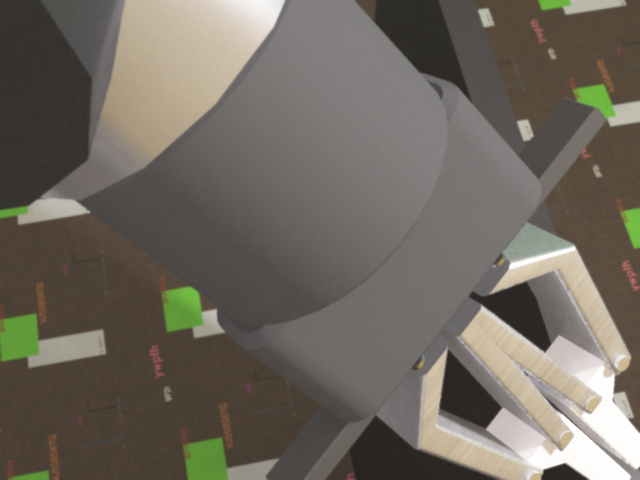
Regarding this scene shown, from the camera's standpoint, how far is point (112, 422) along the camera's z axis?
1.602 metres

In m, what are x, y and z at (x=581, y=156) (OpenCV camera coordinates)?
(0.459, -0.146, 1.839)

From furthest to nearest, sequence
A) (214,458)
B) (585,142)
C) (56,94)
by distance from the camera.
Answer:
(214,458), (585,142), (56,94)

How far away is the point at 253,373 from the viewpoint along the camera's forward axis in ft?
5.386

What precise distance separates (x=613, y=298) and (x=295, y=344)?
1541 millimetres

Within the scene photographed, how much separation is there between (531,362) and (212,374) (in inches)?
54.36

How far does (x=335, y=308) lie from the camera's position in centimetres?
24.9

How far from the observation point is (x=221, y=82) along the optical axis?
0.189 metres

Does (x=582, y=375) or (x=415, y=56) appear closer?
(x=582, y=375)

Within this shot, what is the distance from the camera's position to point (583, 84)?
75.31 inches

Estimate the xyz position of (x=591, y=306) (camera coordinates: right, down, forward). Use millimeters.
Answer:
(77, 19, 296)

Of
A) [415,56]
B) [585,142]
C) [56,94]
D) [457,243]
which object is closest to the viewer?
[56,94]

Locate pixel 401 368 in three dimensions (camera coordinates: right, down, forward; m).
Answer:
(0.021, 0.032, 0.265)

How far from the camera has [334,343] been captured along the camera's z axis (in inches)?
9.92

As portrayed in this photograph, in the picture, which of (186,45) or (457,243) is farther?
(457,243)

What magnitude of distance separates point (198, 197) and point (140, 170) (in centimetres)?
1.3

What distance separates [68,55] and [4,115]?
0.022 metres

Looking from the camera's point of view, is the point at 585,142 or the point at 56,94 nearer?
the point at 56,94

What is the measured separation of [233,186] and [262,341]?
0.053m

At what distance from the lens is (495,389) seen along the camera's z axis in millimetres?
303

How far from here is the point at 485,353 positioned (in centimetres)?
28.0

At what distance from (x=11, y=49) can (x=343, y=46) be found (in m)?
0.079

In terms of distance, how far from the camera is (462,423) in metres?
0.308
